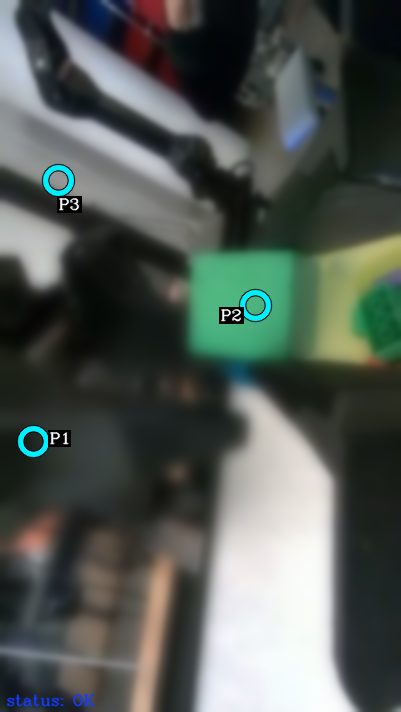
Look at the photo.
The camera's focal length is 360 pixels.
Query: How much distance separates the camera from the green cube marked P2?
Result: About 9.7 cm
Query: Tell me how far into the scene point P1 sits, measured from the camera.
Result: About 10.3 cm
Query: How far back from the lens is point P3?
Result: About 244.2 cm
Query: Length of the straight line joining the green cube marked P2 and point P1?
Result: About 7.3 cm
